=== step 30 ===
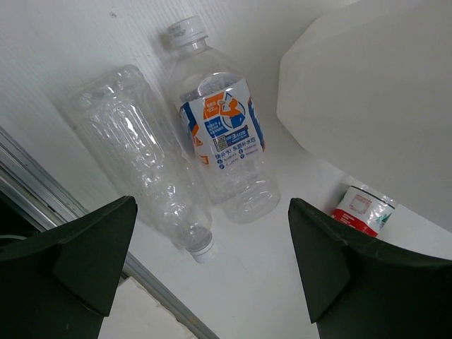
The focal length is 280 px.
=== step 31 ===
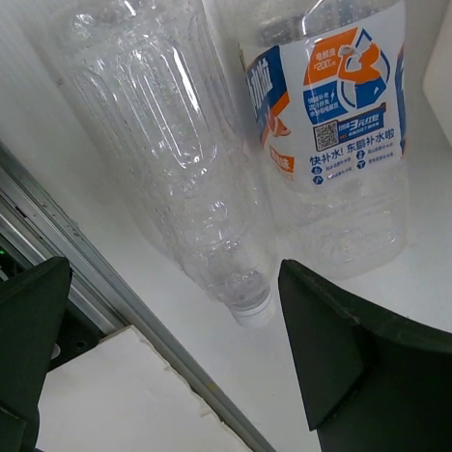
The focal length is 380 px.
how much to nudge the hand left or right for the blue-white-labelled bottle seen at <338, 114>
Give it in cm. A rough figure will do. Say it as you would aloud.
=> Seven centimetres right
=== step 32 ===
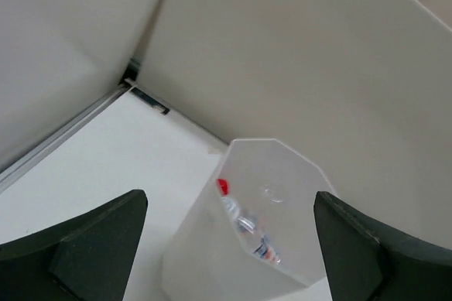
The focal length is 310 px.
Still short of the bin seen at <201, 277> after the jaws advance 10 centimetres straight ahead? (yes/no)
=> No
